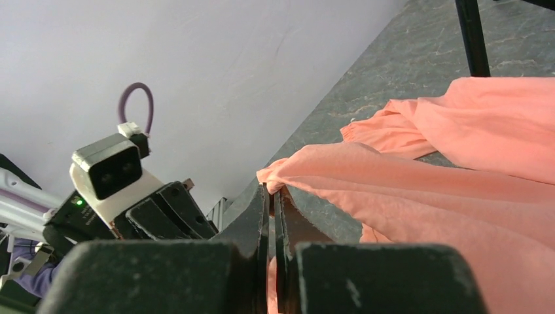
Report the depth value at the point at (x=210, y=73). (Unit: centimeters) 68.6cm
Depth order question: does the point at (x=103, y=147) come after the point at (x=417, y=45) going away from the camera? Write 1 for yes and 0 for no. 0
Which is at less depth: the point at (x=411, y=135) or the point at (x=40, y=15)? the point at (x=411, y=135)
Please tell me whether the point at (x=125, y=25) or the point at (x=449, y=19) is farther from the camera. the point at (x=125, y=25)
Using depth, how far is the point at (x=210, y=73) from the point at (x=40, y=15)? (Unit: centimeters) 36.1cm
